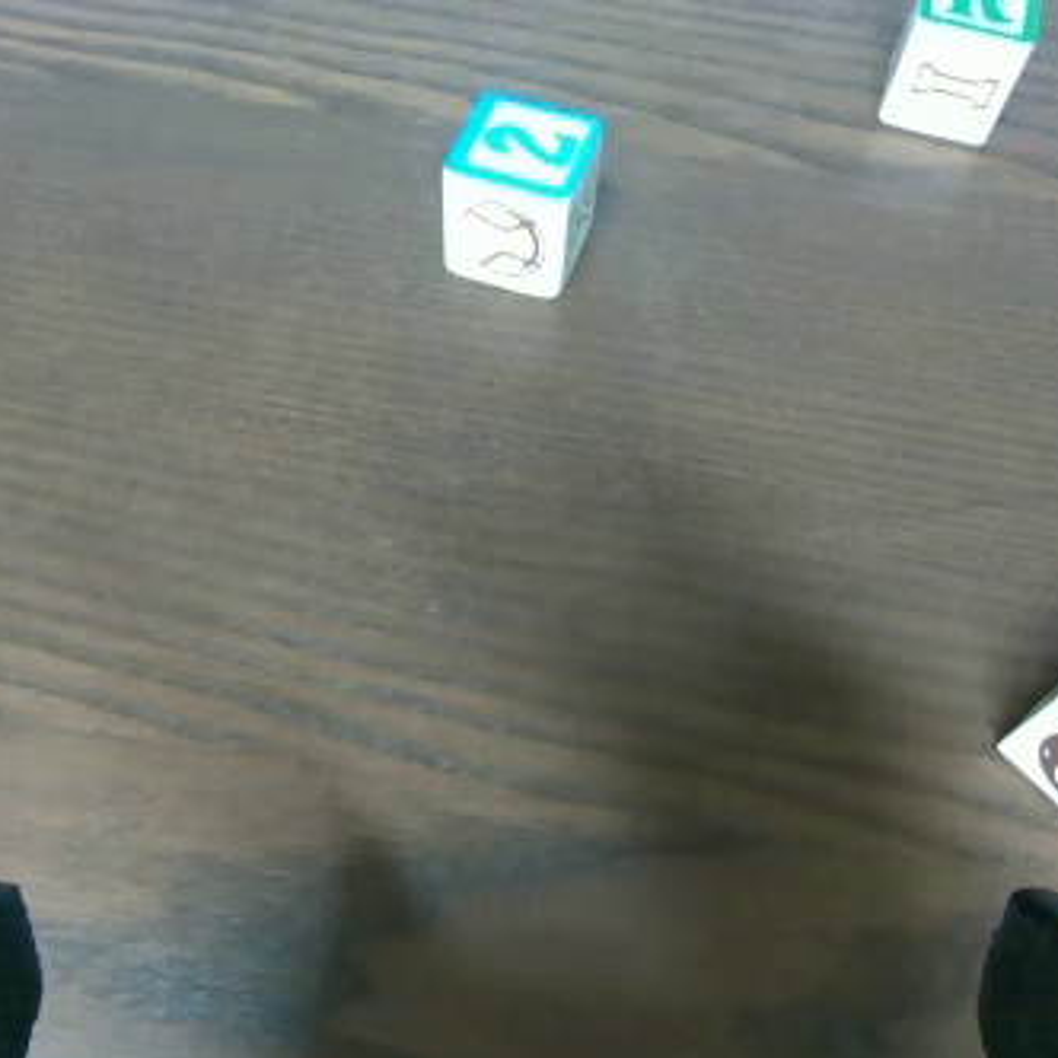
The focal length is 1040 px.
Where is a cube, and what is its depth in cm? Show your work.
Pixel: (527, 157)
Edge pixels: (497, 284), (538, 104)
Size in pixels = √((538 − 497)² + (284 − 104)²) = 185 px
Actual size ≈ 4.0 cm
Depth = focal length × actual size ÷ size in pixels = 1040 × 4.0 ÷ 185 = 22.5 cm
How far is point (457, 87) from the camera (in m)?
0.28
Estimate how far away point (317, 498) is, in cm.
21.7
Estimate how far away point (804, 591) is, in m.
0.21
